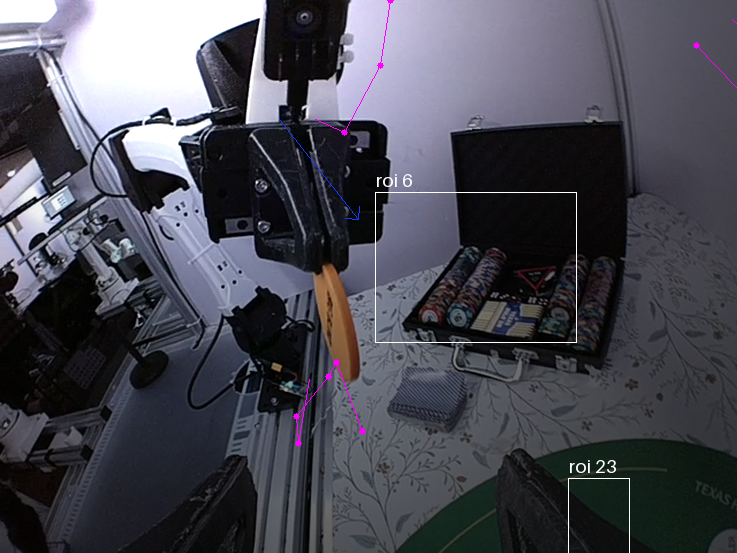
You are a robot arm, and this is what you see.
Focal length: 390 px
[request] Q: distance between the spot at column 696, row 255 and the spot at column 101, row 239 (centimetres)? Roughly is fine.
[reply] 128
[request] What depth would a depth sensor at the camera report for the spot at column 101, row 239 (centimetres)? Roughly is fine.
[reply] 85
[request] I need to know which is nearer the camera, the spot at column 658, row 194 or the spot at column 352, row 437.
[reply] spot at column 352, row 437
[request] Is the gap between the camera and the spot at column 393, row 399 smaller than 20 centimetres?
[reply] No.
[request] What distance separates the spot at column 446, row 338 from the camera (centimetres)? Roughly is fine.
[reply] 54
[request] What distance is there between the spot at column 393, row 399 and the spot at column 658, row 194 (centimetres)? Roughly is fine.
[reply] 67
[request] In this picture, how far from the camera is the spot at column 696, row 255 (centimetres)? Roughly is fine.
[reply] 48
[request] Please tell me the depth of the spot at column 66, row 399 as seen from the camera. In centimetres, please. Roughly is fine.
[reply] 239
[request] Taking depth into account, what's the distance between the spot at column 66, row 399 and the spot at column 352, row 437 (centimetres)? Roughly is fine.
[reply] 320
